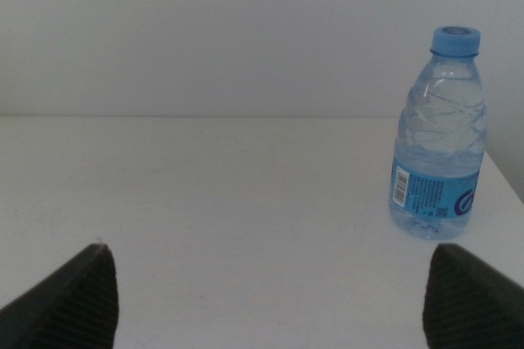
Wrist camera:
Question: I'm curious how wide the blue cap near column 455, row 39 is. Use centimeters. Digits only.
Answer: 3.0

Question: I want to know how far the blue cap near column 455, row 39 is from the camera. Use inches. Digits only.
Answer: 13.8

